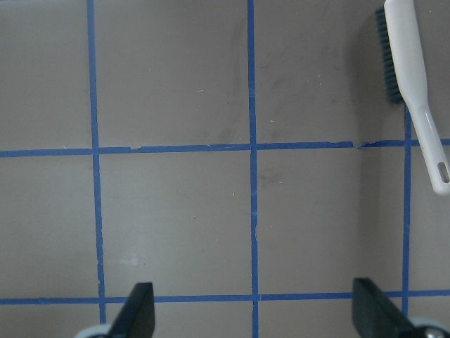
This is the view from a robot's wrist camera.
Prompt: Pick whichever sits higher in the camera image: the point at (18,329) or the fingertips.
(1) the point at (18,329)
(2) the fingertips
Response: 2

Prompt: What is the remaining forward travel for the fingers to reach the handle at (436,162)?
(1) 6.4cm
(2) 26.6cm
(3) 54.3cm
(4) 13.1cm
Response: 2

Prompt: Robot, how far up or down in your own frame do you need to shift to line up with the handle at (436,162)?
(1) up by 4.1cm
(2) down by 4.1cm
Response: 1

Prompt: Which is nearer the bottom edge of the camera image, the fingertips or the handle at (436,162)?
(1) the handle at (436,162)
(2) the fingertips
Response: 2

